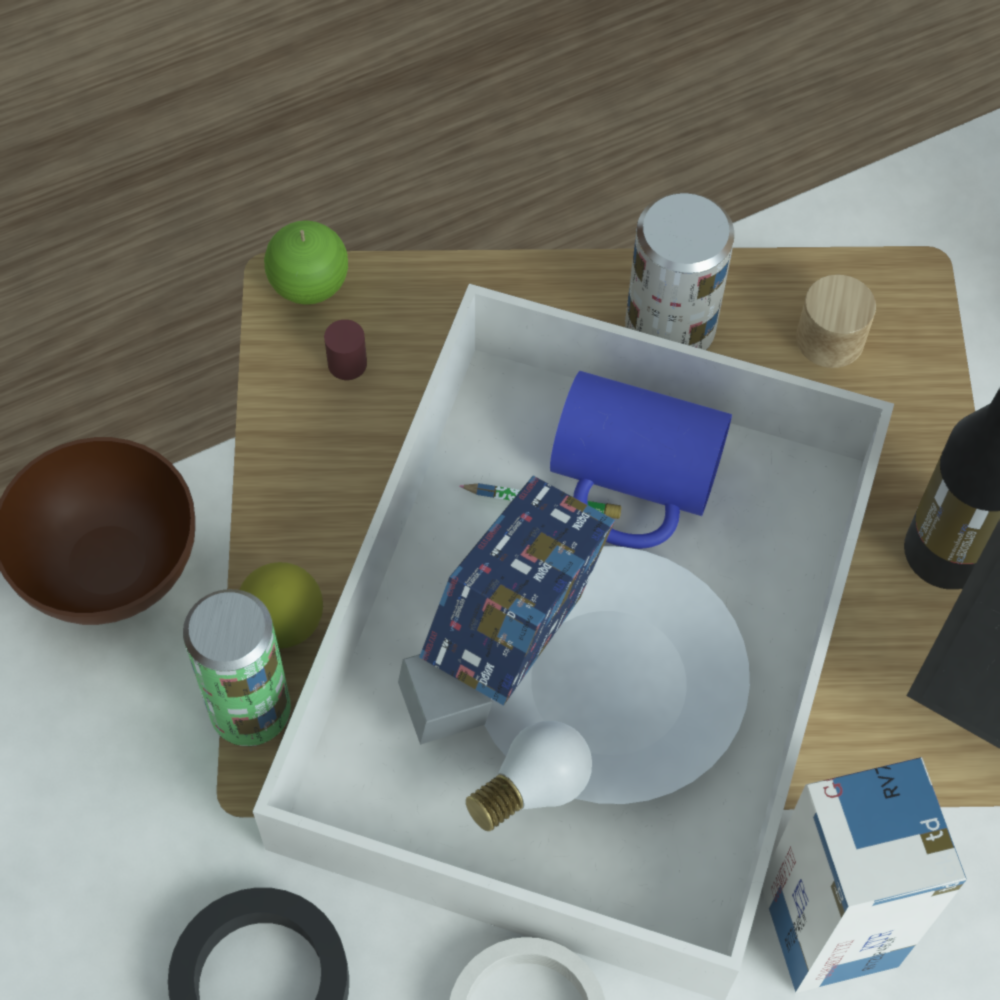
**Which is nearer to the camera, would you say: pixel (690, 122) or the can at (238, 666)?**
the can at (238, 666)

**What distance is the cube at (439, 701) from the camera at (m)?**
1.17 m

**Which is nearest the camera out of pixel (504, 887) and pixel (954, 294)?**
pixel (504, 887)

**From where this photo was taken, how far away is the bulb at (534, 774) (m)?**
1.15 m

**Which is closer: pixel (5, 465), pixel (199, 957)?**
pixel (199, 957)

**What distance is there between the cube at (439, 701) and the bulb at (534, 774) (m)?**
0.07 m

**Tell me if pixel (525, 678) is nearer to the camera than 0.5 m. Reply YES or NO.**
NO

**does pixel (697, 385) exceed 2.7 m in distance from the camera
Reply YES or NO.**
NO

